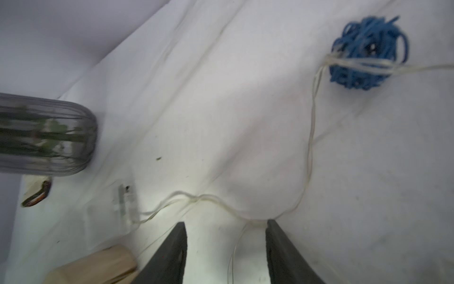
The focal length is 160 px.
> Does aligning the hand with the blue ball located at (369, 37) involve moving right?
yes
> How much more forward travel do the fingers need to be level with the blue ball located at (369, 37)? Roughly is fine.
0.03 metres from the fingertips.
